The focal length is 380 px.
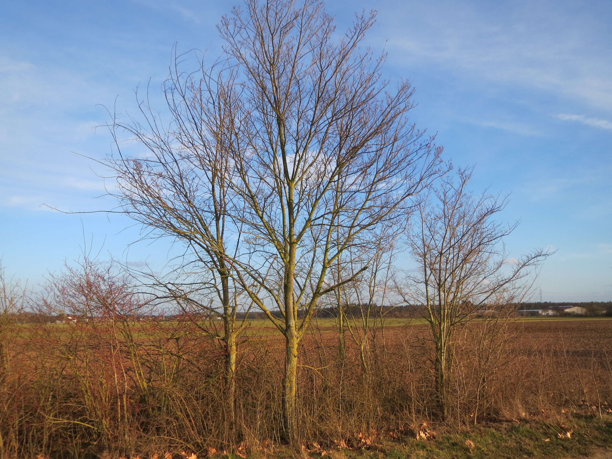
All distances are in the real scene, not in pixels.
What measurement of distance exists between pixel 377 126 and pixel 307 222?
211 cm

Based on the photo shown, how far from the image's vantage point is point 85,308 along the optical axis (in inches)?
251

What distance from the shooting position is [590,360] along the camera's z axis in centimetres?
1493

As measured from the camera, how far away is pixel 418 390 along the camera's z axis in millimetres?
8734

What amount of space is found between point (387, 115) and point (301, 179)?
6.32 feet

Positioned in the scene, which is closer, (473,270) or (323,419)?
(323,419)

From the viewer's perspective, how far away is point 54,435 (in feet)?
19.9

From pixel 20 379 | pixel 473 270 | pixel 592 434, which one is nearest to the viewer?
pixel 20 379

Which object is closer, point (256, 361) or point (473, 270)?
point (256, 361)

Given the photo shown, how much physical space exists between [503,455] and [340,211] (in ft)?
15.9

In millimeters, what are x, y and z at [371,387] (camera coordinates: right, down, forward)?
(1350, 3272, 7949)

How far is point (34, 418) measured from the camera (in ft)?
19.6

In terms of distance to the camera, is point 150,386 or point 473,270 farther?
point 473,270

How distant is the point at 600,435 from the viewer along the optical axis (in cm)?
728

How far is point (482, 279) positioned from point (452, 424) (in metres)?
3.36

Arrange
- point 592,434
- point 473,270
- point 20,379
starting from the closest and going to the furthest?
point 20,379, point 592,434, point 473,270

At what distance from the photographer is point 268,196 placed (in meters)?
7.00

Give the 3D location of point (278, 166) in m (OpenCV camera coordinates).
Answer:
(-0.48, -1.12, 6.77)

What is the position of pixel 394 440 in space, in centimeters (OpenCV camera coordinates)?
(160, 382, 696)

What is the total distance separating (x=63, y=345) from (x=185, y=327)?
75.1 inches

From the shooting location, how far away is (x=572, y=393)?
10.1m

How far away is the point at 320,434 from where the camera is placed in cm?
687

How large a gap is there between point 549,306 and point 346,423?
65.2 m
